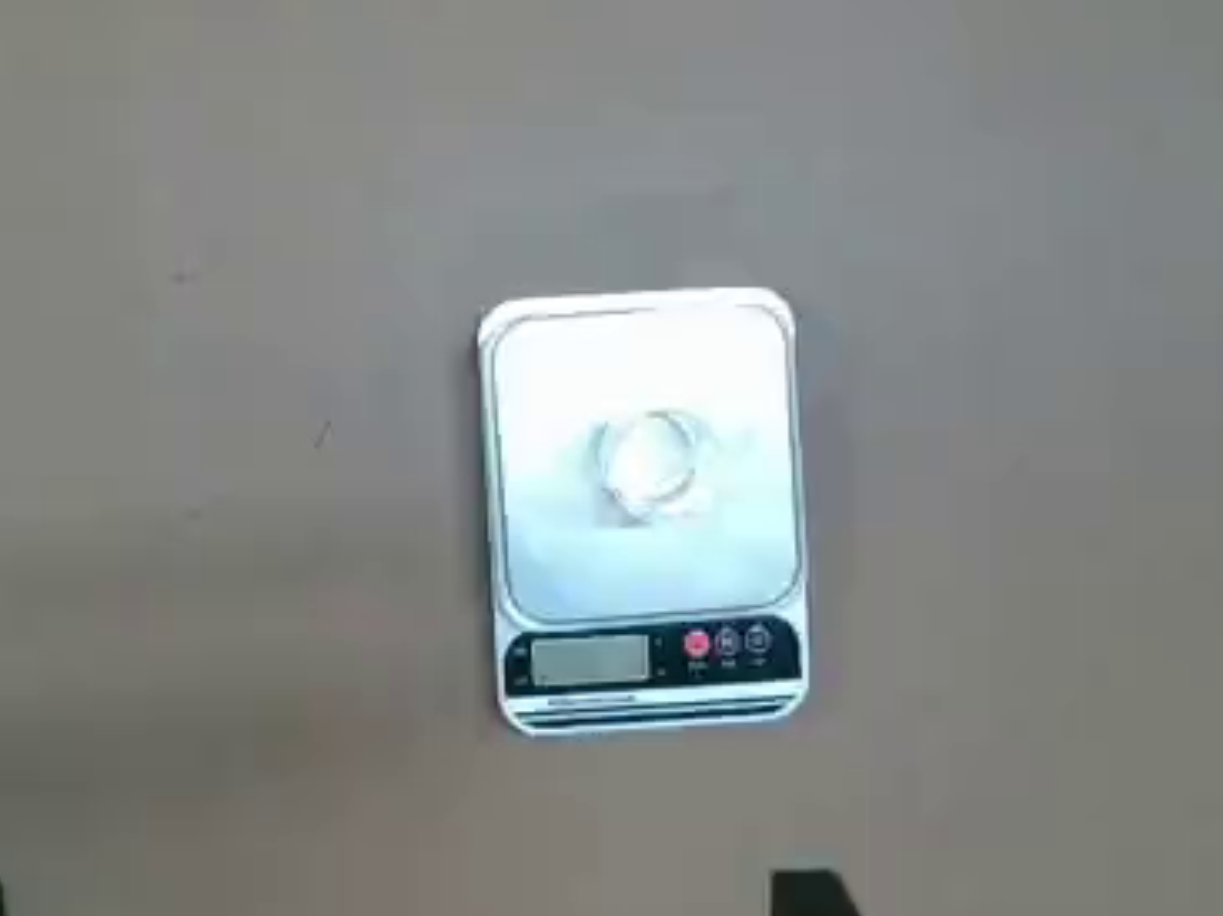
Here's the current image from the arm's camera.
**Measure the width of the scale located at (x=643, y=439) from the image. Report lengths in centimeters. Roughly is fine.**
14

**What's the depth to the scale located at (x=643, y=439) in centimeters? Roughly is fine.**
59

**Check the length of the scale located at (x=643, y=439). Report lengths in centimeters. Roughly is fine.**
20

